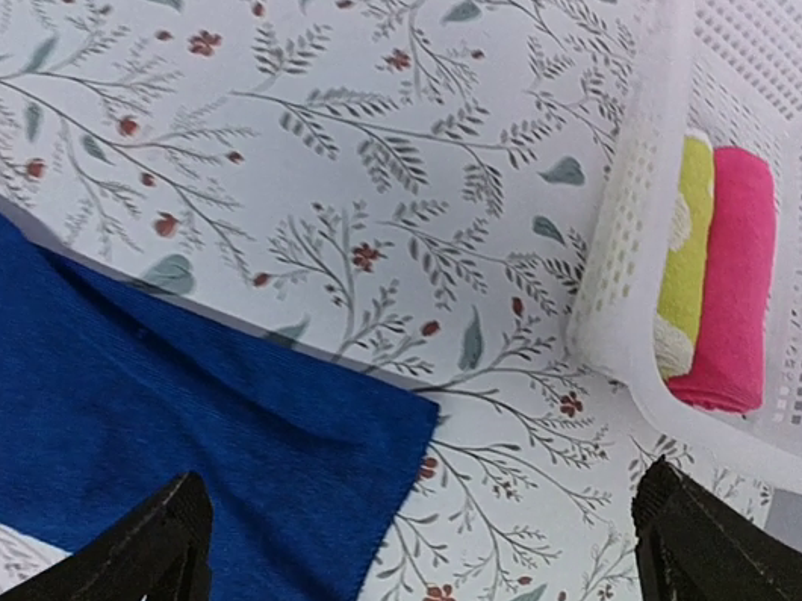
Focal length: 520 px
Q: Pick the one closer to the gripper's fingertips: the white basket at x=739, y=59 or the cloth at x=83, y=389?
A: cloth
Q: What horizontal direction, left or right, takes the yellow-green roll at x=681, y=294 to the cloth at x=83, y=389 in this picture?
A: left
Q: If you start at the yellow-green roll at x=681, y=294 and move toward the cloth at x=83, y=389 in the picture, do you go down or up?
A: down
Q: Will moving the gripper forward by 4 inches overshoot the yellow-green roll at x=681, y=294 at the fingertips? True or false?
A: false
